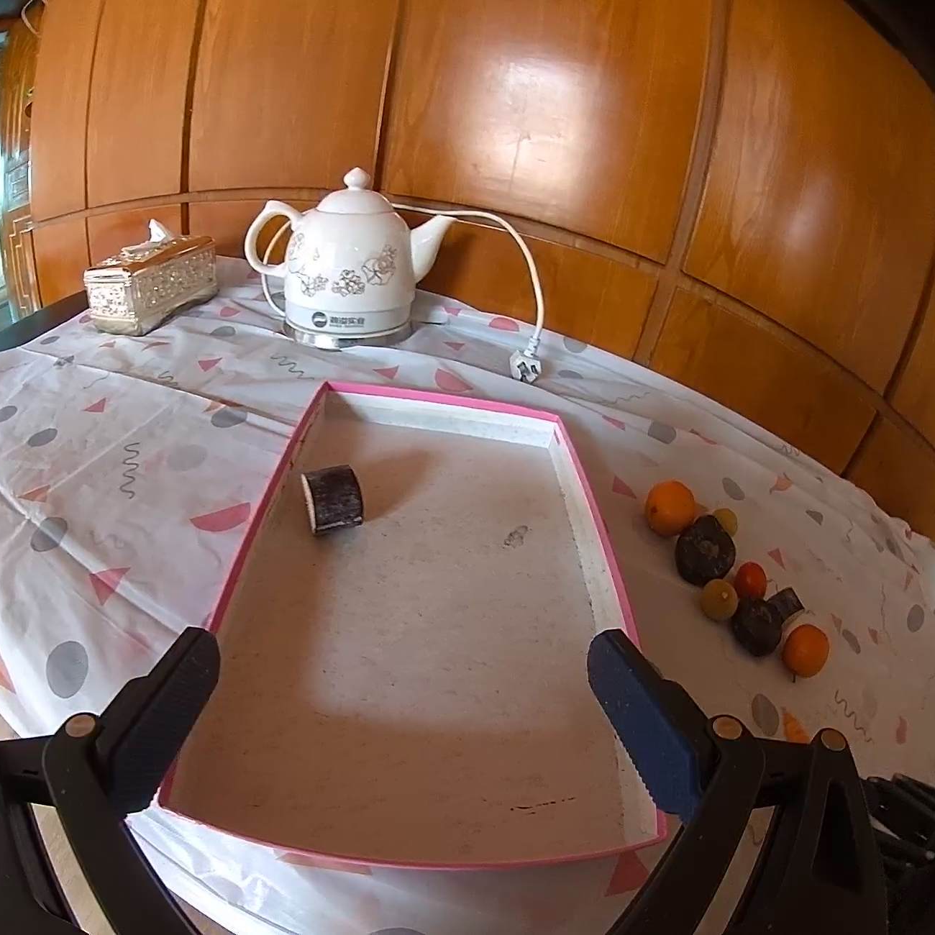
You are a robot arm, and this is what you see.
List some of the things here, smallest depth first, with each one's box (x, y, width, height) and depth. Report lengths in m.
pink-edged white tray: [160, 383, 505, 485]; 0.186 m
dark purple fruit: [730, 597, 52, 61]; 0.214 m
dark cylindrical vegetable piece: [301, 465, 62, 70]; 0.229 m
small yellow-green fruit: [700, 579, 39, 43]; 0.229 m
red tomato: [734, 562, 33, 37]; 0.246 m
dark purple fruit: [675, 514, 61, 73]; 0.255 m
orange fruit: [644, 480, 53, 57]; 0.276 m
white electric kettle: [245, 168, 208, 180]; 0.400 m
ornate tissue box: [84, 221, 133, 114]; 0.426 m
white power plug: [509, 351, 33, 32]; 0.434 m

